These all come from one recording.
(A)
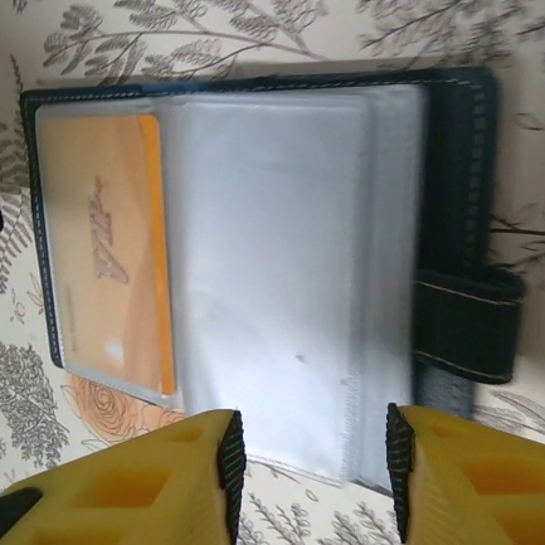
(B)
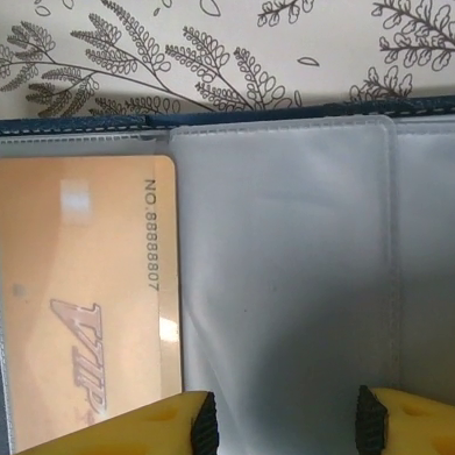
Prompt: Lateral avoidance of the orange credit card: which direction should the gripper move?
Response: right

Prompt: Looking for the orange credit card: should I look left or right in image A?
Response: left

